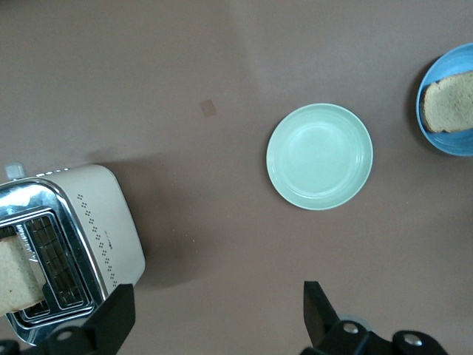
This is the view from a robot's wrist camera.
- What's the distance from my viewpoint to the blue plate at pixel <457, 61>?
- 20.3 inches
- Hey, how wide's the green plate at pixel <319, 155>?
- 7.8 inches
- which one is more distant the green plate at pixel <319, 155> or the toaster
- The green plate
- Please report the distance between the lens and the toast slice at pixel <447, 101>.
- 20.2 inches
